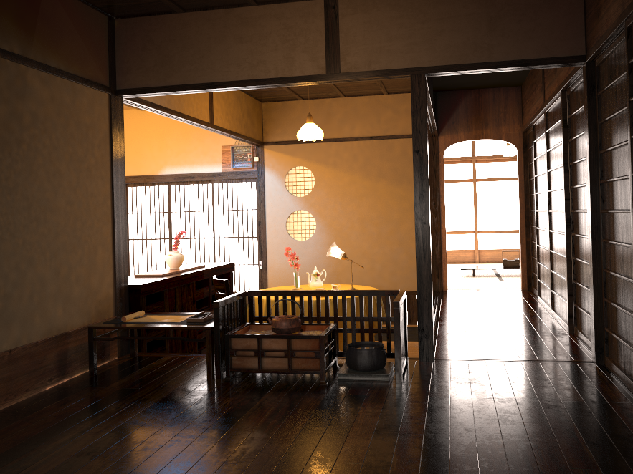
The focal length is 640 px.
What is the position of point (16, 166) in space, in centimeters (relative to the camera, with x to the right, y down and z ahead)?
(-178, -42, 377)

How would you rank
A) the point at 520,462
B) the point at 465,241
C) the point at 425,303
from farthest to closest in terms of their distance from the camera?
1. the point at 465,241
2. the point at 425,303
3. the point at 520,462

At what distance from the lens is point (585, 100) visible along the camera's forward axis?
166 inches

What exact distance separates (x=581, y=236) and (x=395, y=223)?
365 centimetres

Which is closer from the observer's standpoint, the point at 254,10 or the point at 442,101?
the point at 254,10

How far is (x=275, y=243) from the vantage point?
869cm

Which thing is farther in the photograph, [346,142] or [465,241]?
[465,241]

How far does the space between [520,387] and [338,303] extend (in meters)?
2.40

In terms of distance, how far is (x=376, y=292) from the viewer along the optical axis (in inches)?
176

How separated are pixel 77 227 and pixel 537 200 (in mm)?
4872

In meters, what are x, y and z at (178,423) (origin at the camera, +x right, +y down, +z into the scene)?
(-0.70, 0.95, 3.28)

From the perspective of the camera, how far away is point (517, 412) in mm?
3289

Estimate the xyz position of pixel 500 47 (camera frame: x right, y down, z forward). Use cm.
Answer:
(125, -129, 426)

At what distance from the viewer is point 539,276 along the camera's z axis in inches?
278

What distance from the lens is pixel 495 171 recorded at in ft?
53.2

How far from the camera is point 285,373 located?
157 inches

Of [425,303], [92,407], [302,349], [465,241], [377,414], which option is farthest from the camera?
[465,241]

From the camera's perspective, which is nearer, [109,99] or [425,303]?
[425,303]

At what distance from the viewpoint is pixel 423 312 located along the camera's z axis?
14.6 ft

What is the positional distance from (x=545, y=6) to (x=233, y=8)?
221 centimetres

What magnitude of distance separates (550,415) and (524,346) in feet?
5.37

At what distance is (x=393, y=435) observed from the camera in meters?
3.01

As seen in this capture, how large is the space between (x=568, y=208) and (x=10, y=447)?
429cm
